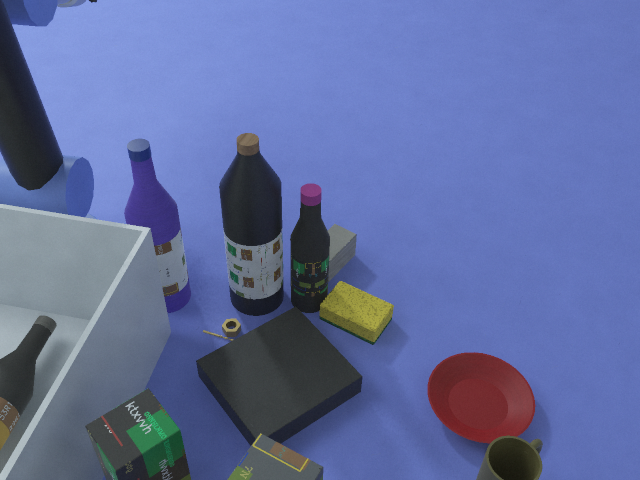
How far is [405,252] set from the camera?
121.5 cm

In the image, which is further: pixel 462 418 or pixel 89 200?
pixel 89 200

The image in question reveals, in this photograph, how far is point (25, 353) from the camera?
3.174 ft

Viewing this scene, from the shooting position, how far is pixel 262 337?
1020 millimetres

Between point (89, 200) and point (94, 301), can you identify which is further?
point (89, 200)

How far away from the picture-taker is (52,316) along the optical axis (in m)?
1.088

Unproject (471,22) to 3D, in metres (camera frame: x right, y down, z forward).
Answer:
(0.412, -0.591, 1.870)

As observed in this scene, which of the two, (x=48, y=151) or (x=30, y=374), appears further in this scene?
(x=48, y=151)

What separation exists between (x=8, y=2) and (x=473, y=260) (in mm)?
823

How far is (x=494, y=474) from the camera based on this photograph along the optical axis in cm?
80.1

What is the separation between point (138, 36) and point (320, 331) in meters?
1.068

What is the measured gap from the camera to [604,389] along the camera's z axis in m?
1.014

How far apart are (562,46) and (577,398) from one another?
1099 mm

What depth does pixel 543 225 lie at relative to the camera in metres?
1.275

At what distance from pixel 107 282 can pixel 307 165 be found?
0.523 meters

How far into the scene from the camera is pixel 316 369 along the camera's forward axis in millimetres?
980

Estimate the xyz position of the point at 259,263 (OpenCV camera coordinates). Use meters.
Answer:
(-0.090, 0.035, 1.021)
